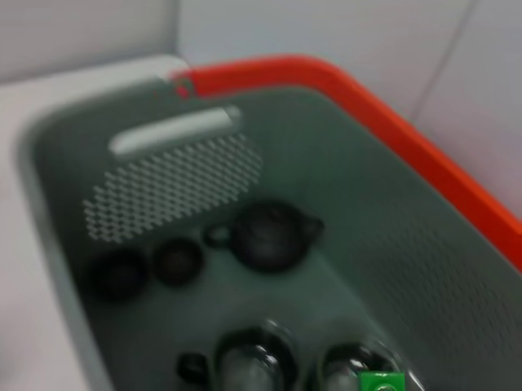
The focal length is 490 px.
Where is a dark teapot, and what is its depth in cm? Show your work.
Location: (269, 235)
Edge pixels: (246, 265), (278, 201)
Size in the image = sqrt((278 - 246)^2 + (265 - 201)^2) = 72 px
Physical size: about 6.8 cm
Distance from the camera = focal length * physical size / size in the image = 490 * 6.8 / 72 = 46.3 cm
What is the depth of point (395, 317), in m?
0.452
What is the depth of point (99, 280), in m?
0.440
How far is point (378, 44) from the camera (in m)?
0.458
